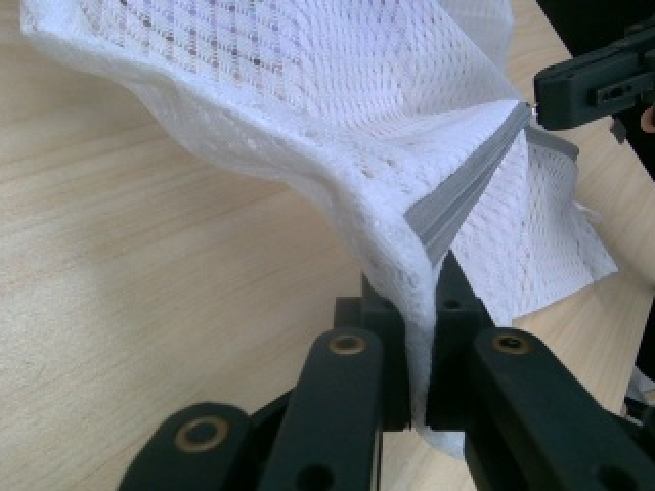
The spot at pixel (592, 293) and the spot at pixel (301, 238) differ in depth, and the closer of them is the spot at pixel (301, 238).
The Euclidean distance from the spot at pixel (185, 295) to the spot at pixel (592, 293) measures 0.27 m.
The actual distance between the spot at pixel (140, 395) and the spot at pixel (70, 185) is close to 0.06 m.
